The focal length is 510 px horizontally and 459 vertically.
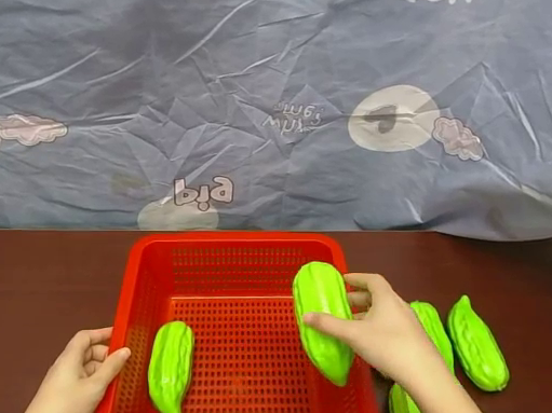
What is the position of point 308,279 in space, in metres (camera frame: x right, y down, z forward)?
(0.030, 0.077, 0.498)

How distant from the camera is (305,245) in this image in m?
0.664

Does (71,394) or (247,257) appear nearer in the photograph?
(71,394)

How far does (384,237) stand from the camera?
2.923 feet

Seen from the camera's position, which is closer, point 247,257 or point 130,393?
point 130,393

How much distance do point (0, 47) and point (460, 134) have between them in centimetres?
60.3

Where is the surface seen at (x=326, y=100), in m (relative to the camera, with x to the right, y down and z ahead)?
(0.071, -0.167, 0.721)

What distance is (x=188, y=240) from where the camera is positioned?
0.679m

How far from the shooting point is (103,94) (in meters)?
0.657

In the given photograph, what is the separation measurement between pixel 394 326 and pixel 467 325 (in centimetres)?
28.3

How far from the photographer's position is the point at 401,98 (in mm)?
727

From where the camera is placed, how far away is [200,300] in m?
0.703

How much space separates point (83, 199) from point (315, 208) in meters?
0.393

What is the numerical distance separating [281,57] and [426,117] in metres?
0.241

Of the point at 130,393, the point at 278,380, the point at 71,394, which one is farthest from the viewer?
the point at 278,380

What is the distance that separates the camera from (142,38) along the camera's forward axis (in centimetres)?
58.5

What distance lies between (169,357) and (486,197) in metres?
0.466

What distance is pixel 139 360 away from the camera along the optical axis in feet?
1.875

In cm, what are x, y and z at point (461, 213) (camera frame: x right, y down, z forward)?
(27.8, 1.1, 78.4)

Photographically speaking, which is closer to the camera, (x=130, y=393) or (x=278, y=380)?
(x=130, y=393)

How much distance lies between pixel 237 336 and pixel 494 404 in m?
0.314

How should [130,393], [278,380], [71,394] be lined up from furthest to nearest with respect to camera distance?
[278,380] > [130,393] > [71,394]

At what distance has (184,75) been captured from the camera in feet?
2.142
